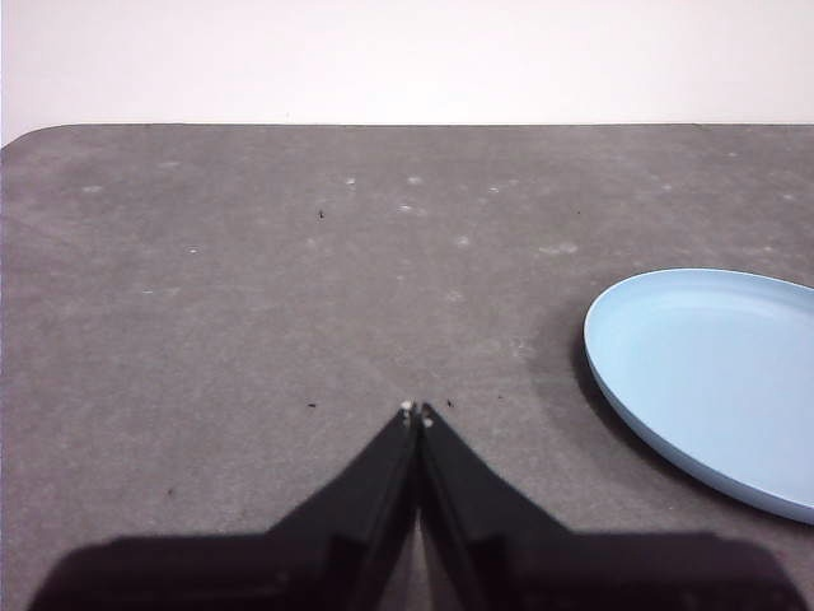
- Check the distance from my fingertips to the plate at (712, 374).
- ~10.4 in
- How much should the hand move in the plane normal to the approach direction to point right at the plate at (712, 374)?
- right 6.7 in; down 3.2 in
